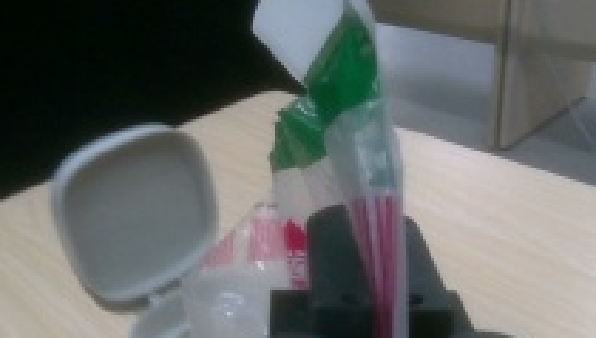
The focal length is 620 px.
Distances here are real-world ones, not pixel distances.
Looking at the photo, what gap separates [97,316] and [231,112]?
14.25 inches

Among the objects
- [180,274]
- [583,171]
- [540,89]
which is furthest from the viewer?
[540,89]

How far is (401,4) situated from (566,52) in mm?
553

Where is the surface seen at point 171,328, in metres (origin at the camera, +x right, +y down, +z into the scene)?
(-0.059, 0.075, 0.286)

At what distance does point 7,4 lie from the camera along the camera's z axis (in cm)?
85.2

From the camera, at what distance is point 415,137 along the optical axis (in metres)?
0.645

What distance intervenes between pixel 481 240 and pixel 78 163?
33.0cm

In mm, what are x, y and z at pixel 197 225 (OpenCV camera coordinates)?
(-49, 28, 303)

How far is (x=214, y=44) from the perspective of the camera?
1110 millimetres

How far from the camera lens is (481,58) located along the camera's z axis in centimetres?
264.7

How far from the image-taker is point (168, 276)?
295 mm

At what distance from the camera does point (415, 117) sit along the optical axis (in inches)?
87.00

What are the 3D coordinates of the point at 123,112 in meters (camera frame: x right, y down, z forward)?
(-0.286, -0.092, 1.020)

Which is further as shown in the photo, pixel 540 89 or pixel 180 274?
pixel 540 89

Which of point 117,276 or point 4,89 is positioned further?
point 4,89

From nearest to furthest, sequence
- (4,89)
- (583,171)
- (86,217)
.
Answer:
(86,217) → (4,89) → (583,171)

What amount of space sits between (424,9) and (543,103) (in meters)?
0.497

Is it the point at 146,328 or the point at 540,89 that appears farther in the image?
the point at 540,89

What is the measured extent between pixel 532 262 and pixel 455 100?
1922 mm

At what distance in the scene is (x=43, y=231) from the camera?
55.0 cm

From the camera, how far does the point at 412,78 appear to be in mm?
2546

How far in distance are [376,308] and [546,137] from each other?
208.7 centimetres

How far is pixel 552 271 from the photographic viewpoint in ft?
1.436
